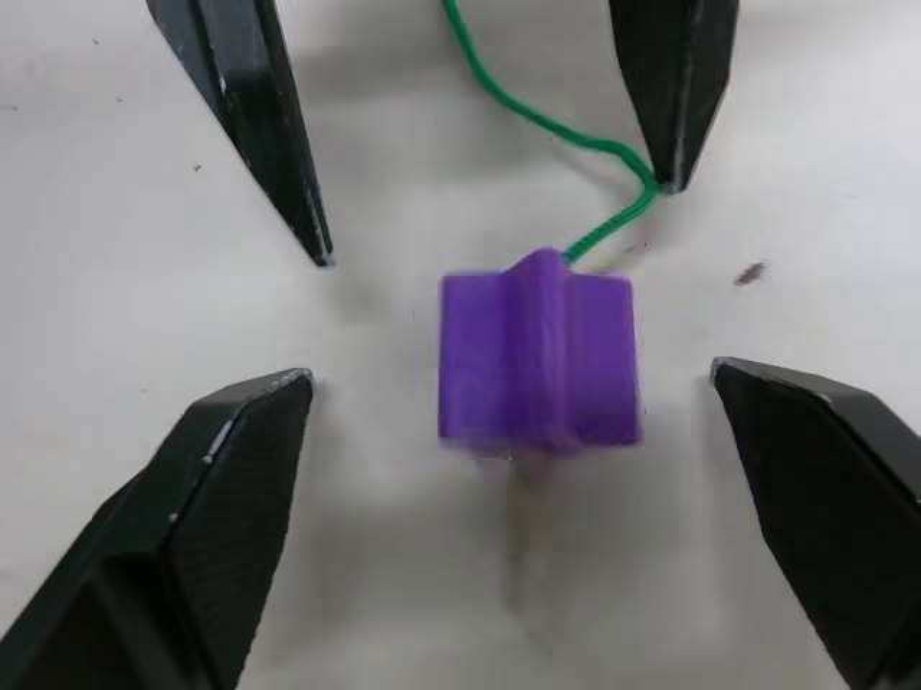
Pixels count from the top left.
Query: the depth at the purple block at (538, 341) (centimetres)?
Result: 8.4
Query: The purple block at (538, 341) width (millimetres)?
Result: 29
